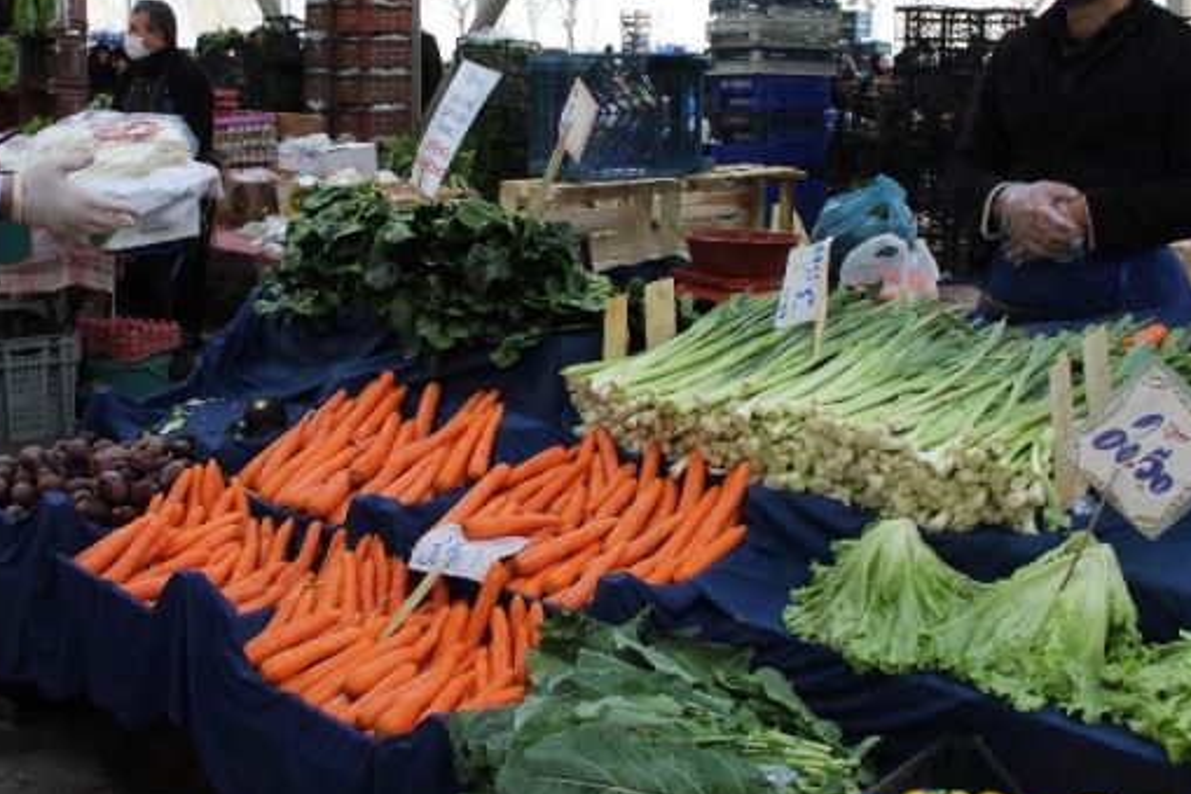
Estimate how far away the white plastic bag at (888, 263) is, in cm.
424.6
